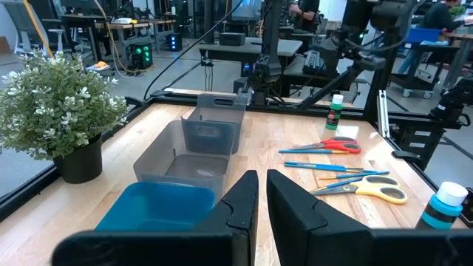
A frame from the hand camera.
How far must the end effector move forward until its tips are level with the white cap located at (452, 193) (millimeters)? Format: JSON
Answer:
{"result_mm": 170}
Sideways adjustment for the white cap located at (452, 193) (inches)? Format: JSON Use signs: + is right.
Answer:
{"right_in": 11}
